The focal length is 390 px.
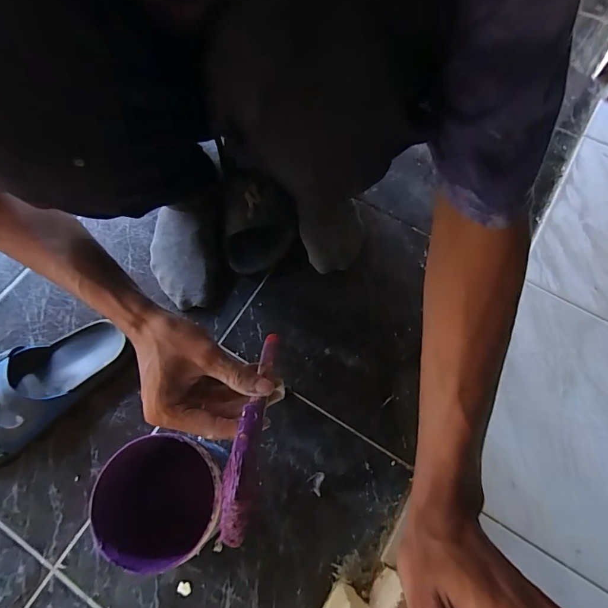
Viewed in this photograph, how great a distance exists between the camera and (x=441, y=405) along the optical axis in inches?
10.91

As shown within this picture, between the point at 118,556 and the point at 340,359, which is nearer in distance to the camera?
the point at 118,556

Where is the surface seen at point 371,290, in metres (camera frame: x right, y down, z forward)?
(0.094, -0.018, 0.547)

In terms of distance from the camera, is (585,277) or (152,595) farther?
(585,277)

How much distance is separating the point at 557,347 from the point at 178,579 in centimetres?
53.3

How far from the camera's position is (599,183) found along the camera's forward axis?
0.601 metres

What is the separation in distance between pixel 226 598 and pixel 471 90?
1.699 ft

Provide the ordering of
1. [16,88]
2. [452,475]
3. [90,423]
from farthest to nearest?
[90,423] > [452,475] > [16,88]

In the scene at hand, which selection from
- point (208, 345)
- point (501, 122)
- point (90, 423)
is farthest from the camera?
point (90, 423)

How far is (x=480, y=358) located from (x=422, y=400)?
5.4 cm

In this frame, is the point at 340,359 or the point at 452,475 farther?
the point at 340,359

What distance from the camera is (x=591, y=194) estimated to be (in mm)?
600

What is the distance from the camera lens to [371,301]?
0.543 m

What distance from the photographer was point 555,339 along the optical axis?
0.508 metres

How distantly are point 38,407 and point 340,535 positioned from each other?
38.1 centimetres

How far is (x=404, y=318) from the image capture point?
533 millimetres

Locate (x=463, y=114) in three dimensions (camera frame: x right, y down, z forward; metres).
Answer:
(0.098, -0.116, 0.238)

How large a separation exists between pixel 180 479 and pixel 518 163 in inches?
16.99

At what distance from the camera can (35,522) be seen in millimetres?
452

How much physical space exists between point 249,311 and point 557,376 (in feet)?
1.345

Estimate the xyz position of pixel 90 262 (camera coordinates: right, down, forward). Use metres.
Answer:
(-0.185, -0.036, 0.341)

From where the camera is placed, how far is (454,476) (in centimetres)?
26.1

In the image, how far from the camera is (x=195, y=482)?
432mm
